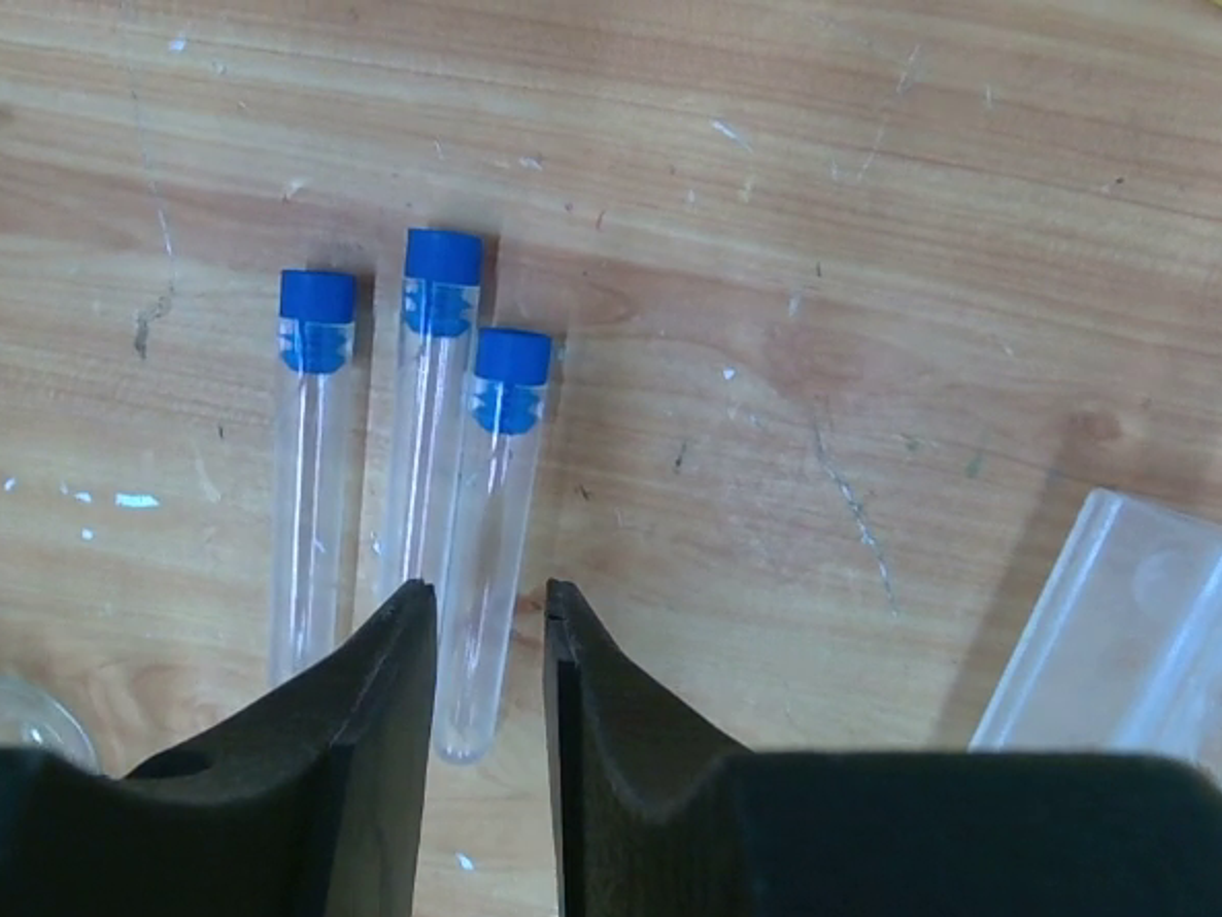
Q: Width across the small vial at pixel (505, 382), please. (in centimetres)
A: I'd say 1.3 centimetres.
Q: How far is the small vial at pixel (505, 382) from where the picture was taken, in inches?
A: That's 6.0 inches.
